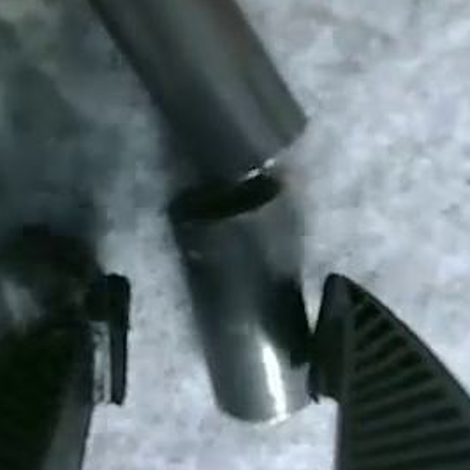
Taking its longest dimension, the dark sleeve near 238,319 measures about 0.038 m.
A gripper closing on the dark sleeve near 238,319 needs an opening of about 0.017 m.
